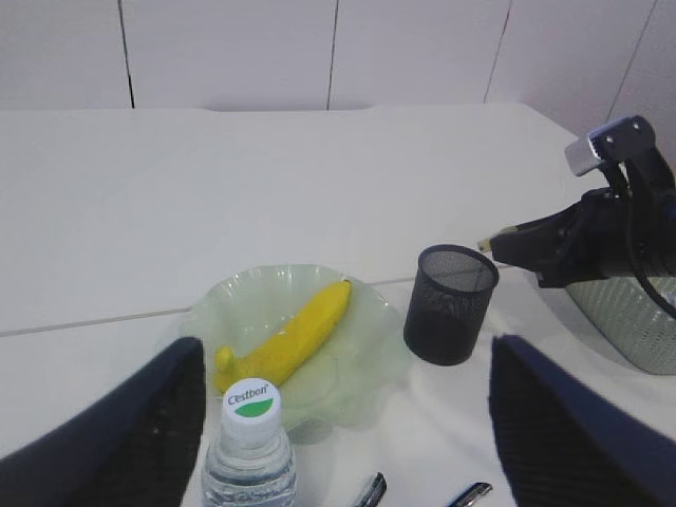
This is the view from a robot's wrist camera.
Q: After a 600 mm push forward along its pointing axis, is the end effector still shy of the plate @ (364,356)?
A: nope
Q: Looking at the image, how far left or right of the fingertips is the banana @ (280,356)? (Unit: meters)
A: I'd say 0.061 m left.
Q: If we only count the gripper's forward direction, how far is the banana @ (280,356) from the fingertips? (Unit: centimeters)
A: 32.3 cm from the fingertips.
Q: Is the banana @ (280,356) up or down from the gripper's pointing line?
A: Go down.
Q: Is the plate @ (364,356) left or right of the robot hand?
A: Pretty sure it's right.
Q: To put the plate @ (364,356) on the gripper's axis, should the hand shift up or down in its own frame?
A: It's down in the gripper's frame.
